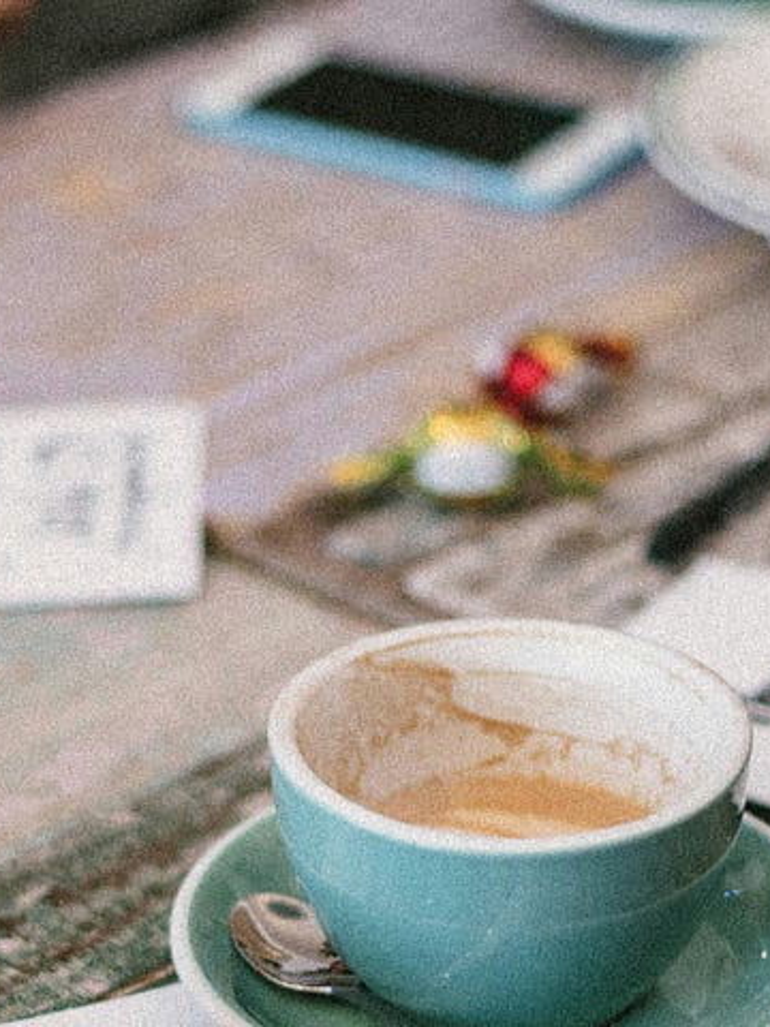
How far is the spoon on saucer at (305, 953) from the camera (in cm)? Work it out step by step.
Opposite edges: (257, 891), (334, 1000)
Physical span ≈ 3.7 cm
Span in pixels = √((334 - 257)² + (1000 - 891)²) = 133 px
Focal length ≈ 2710 px
Depth = focal length × physical span / span in pixels = 2710 × 3.7 / 133 = 75.4 cm
